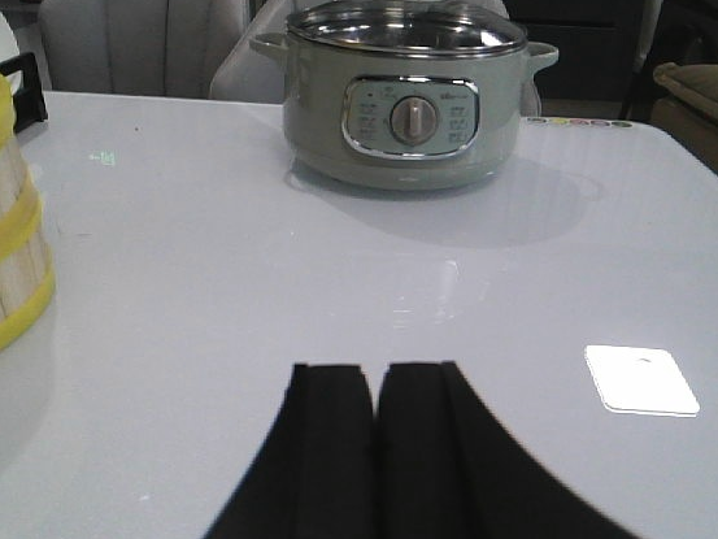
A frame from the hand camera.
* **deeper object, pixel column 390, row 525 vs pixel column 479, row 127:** pixel column 479, row 127
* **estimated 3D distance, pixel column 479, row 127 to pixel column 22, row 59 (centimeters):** 50.9
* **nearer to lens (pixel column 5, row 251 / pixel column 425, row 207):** pixel column 5, row 251
